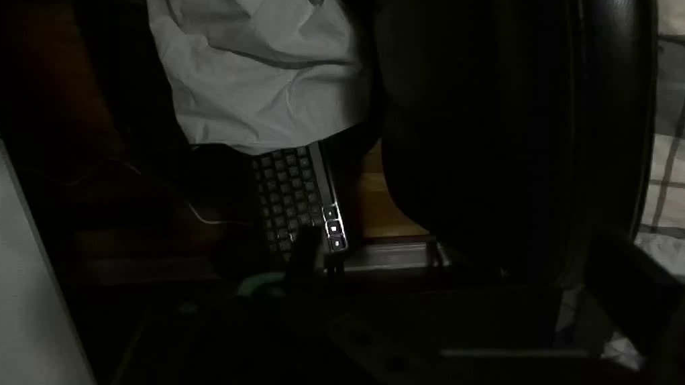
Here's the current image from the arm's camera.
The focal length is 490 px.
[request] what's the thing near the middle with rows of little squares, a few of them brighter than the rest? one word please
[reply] keyboard
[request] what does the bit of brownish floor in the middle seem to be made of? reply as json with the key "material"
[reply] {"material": "wood"}
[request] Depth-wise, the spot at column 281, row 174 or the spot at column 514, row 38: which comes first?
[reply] spot at column 514, row 38
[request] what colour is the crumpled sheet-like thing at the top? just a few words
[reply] white or light grey
